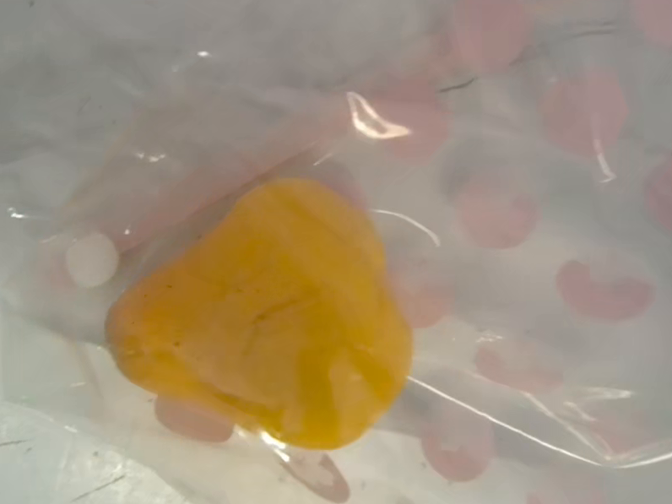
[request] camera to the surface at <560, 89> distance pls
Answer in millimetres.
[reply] Roughly 219 mm
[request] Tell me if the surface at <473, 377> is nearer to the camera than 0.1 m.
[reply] Nope
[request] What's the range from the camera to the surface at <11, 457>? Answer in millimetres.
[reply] Roughly 181 mm
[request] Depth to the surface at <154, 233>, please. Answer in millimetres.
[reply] Roughly 185 mm
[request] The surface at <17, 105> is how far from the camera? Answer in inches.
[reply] Roughly 6.7 in
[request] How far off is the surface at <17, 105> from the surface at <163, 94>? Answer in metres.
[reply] Roughly 0.044 m
